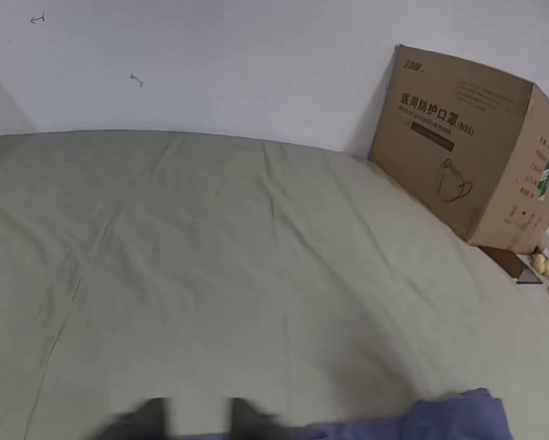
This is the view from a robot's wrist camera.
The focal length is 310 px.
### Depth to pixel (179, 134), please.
0.937 m

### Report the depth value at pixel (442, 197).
0.898 m

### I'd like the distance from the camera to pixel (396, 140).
1.110 m

